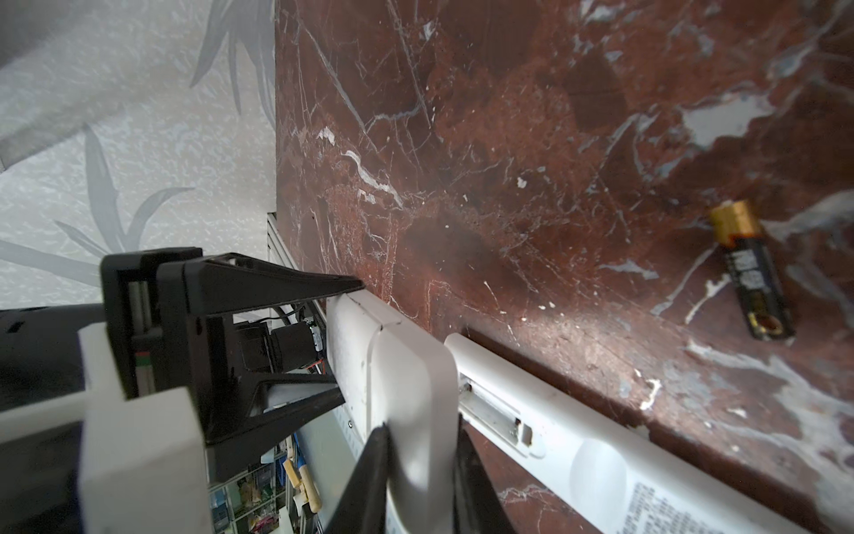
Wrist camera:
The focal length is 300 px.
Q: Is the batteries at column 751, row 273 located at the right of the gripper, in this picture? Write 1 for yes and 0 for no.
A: 1
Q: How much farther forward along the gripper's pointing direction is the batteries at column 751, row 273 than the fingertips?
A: approximately 2.3 cm
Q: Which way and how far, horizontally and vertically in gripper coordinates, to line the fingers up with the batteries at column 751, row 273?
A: right by 10.9 cm and up by 4.3 cm
